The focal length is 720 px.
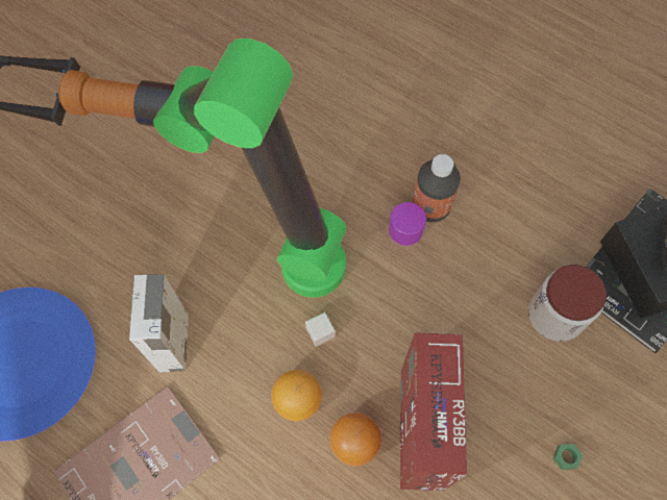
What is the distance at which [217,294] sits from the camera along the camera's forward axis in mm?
1090

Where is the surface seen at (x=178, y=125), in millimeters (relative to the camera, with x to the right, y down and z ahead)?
(-190, -153, 881)

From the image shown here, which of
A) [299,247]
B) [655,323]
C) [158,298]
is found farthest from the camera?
[655,323]

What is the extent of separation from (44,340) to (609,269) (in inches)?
33.64

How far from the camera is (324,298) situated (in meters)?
1.09

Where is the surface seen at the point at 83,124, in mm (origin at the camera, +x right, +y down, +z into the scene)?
(-422, -212, 1212)

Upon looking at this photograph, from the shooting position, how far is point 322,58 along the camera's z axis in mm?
1267

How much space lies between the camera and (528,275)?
1102 mm

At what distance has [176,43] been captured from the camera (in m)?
1.28

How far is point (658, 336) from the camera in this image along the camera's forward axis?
1.05m

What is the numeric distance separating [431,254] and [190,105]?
1.525 ft

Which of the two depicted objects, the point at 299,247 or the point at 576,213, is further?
the point at 576,213

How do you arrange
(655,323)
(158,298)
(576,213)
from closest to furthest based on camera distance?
(158,298) < (655,323) < (576,213)

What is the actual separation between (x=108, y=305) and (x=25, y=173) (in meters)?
0.28

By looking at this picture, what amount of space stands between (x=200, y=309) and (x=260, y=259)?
0.12 m

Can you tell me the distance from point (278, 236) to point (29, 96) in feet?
1.68

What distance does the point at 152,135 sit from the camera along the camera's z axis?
3.948ft

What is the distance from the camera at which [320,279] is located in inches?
40.08

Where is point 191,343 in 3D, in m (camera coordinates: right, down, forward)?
(-0.210, 0.138, 1.059)

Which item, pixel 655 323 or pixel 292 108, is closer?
pixel 655 323

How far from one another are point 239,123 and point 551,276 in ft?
1.68

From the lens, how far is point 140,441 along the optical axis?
99.1 centimetres
